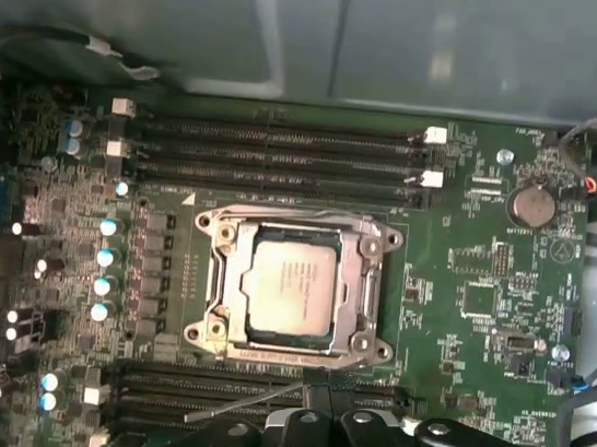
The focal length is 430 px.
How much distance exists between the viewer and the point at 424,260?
21.6cm

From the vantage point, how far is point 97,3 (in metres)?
0.147

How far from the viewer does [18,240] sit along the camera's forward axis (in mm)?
216

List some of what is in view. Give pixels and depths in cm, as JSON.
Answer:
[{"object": "thin metal lever", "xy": [243, 402], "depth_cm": 21.1}, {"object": "cpu", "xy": [293, 282], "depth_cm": 20.8}, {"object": "green motherboard", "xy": [478, 284], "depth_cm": 21.5}, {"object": "metal-framed socket", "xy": [371, 284], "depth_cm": 20.9}]

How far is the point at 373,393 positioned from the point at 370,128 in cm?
13.1

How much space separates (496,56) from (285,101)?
10.3cm

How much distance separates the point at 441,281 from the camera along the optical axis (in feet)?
0.707

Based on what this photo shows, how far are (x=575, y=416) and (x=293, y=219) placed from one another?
18.1 centimetres

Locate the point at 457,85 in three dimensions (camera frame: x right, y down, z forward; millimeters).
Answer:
(67, -58, 181)

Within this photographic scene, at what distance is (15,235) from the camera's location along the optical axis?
0.216 m

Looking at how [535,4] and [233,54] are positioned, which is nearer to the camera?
[535,4]

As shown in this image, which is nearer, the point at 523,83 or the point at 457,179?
the point at 523,83

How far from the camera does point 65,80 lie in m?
0.219

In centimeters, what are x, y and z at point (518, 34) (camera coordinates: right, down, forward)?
(7.0, -6.0, 13.4)

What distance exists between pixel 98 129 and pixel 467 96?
0.593ft

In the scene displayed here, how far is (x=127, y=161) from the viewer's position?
0.678 feet

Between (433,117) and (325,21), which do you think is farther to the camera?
(433,117)

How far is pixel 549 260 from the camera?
0.705 ft
